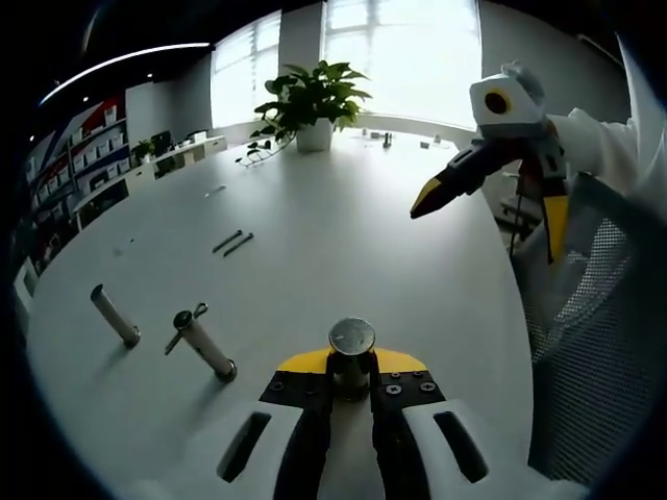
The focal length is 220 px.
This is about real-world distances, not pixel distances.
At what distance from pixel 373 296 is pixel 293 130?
647 millimetres

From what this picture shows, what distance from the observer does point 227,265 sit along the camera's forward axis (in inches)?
8.70

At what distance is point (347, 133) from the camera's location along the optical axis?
128.3 cm

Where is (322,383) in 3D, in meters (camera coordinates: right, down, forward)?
(-0.010, 0.050, 0.075)

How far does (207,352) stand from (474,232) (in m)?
0.342

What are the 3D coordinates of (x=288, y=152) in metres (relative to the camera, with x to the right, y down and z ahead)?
(-0.222, -0.386, 0.748)

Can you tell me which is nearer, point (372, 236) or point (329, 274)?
point (329, 274)

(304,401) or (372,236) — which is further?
(372,236)

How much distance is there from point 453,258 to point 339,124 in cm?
73.5

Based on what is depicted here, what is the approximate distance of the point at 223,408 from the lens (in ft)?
0.335

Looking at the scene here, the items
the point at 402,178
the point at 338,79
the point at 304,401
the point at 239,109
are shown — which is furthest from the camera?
the point at 239,109

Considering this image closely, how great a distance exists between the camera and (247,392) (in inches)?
4.56

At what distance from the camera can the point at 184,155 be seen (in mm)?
2535

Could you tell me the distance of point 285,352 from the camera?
0.473 feet

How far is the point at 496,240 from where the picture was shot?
275 mm

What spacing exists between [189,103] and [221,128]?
4.446 ft

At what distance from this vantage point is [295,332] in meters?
0.159

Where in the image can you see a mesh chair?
[594,314]
